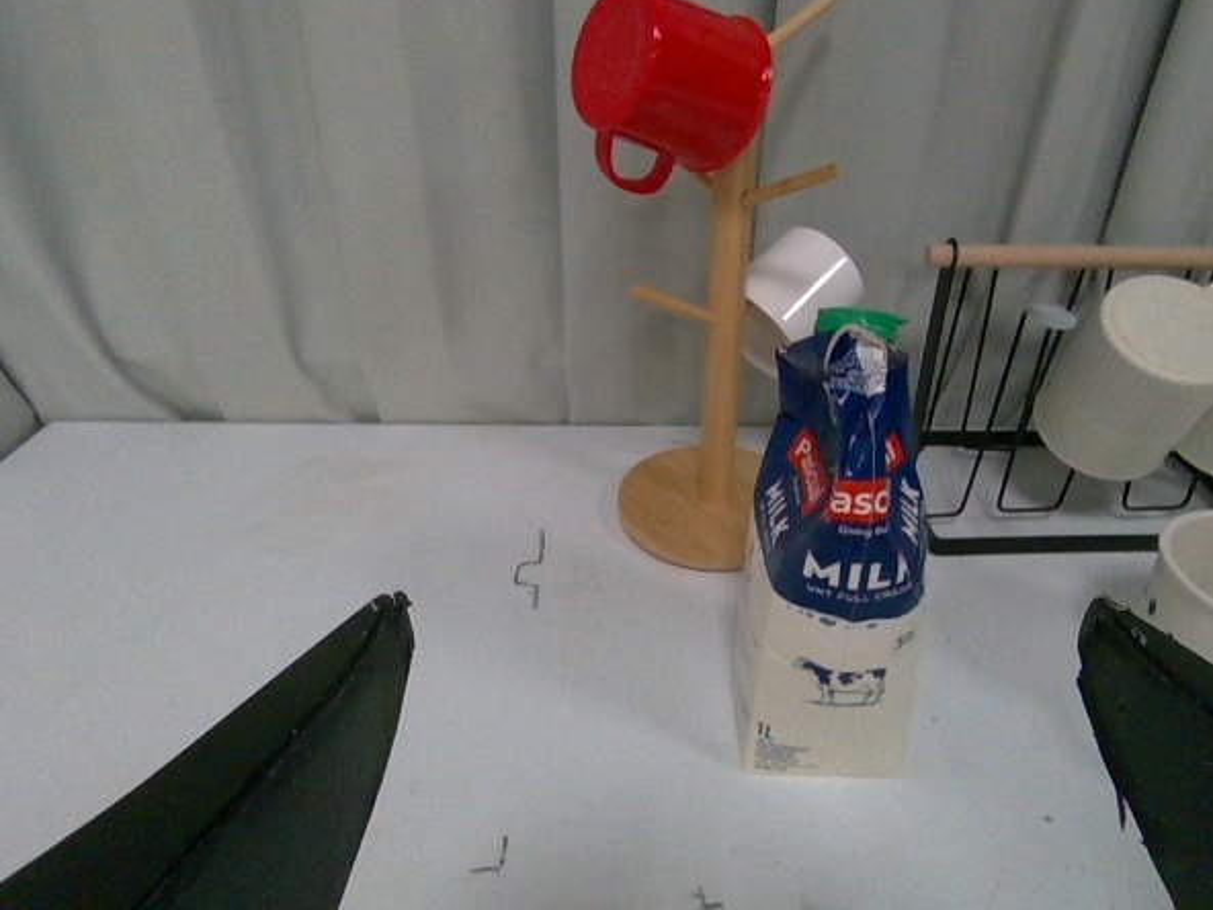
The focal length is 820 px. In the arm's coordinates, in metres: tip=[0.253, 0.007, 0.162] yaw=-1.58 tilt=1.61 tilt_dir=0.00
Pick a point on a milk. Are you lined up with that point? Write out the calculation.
Milk: pixel (834, 560)
Where the gripper would land if it went straight down: below the picture
Gap right in the picture: about 0.060 m
Gap up in the picture: about 0.160 m
Picture right, in the arm's axes = (cos(yaw), sin(yaw)) = (cos(-1.58), sin(-1.58)) = (-0.009, -1.000)
Picture up, in the arm's axes = (-sin(yaw), cos(yaw)) = (1.000, -0.009)
Move = gap right * picture right + gap up * picture up = 0.060 * (-0.009, -1.000) + 0.160 * (1.000, -0.009) = (0.159, -0.061) m
Goal = tip + move = (0.253, 0.007) + (0.159, -0.061) = (0.412, -0.054) m
Distance to move = sqrt(0.159^2 + (-0.061)^2) = 0.170 m
Lined up (within 0.02 m)? 0.170 >= 0.02, so no
